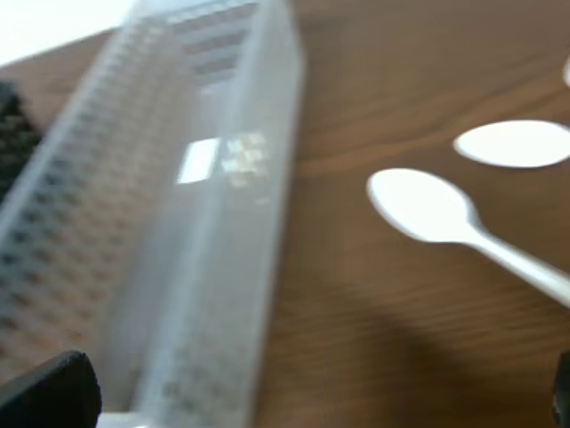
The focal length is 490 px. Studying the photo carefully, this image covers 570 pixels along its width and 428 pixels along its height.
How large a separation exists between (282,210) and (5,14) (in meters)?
0.51

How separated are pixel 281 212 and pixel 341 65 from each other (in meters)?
0.16

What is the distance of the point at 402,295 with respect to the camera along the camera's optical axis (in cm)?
24.6

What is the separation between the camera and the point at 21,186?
266 millimetres

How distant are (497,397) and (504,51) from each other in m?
0.25

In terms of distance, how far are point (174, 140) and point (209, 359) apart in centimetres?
24.2

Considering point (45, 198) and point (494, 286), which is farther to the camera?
point (45, 198)

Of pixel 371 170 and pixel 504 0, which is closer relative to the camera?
pixel 371 170

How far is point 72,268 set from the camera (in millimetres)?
286

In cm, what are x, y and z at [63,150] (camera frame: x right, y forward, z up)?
(-12.9, 29.3, 3.7)

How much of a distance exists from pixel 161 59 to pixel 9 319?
0.23m

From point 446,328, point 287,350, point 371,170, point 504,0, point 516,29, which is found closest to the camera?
point 446,328

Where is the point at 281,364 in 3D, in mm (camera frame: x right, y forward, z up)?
(-1, 245, -75)

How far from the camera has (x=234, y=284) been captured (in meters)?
0.23

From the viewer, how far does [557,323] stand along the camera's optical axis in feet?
0.69

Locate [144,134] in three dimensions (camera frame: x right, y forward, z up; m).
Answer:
(-0.103, 0.366, 0.059)

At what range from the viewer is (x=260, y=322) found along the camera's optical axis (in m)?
0.26

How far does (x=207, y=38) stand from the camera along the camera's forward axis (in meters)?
0.40

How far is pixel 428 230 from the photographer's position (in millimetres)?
265

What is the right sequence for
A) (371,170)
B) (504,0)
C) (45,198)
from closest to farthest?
(45,198) → (371,170) → (504,0)

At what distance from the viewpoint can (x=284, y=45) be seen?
13.83 inches

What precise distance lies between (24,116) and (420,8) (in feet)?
1.09

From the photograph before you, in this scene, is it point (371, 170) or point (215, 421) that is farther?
point (371, 170)
